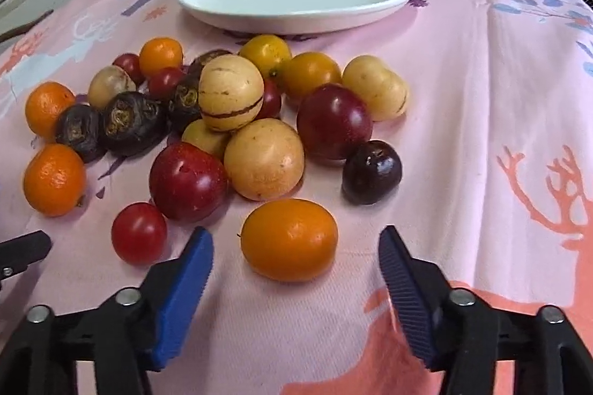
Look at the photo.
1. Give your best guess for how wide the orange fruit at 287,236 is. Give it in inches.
1.6
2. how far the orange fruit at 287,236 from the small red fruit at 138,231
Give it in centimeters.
6.9
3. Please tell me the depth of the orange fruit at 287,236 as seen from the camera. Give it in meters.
0.126
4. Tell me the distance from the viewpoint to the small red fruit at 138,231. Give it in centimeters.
13.5
